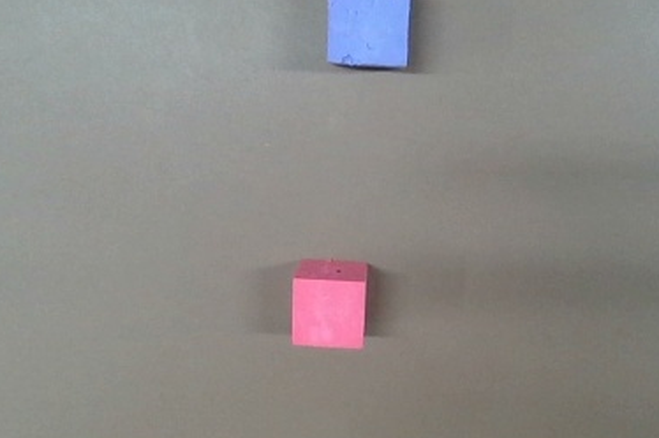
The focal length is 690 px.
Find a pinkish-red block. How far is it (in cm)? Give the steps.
Pixel: (328, 289)
Edge pixels: (330, 261), (330, 347)
Size in the image = 347 - 261 = 86 px
Physical size ~ 7.5 cm
Depth = focal length * physical size / size in the image = 690 * 7.5 / 86 = 60.2 cm
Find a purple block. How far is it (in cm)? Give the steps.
Pixel: (367, 13)
Edge pixels: (328, 25), (407, 25)
Size in the image = 407 - 328 = 79 px
Physical size ~ 6.0 cm
Depth = focal length * physical size / size in the image = 690 * 6.0 / 79 = 52.4 cm
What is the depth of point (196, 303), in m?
0.628
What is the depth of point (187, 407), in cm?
65.2
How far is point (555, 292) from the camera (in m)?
0.617
